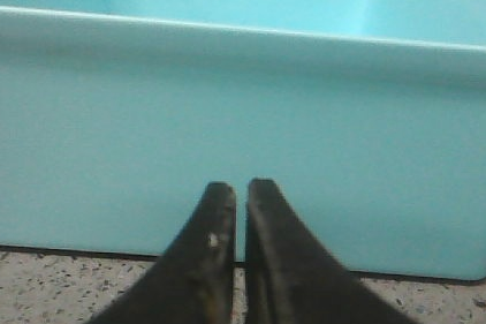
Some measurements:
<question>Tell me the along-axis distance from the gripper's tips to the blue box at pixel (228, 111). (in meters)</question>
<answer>About 0.080 m</answer>
